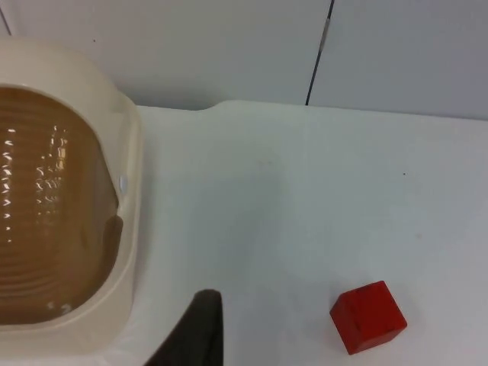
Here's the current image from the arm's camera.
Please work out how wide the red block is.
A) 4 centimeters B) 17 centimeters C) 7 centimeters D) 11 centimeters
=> C)
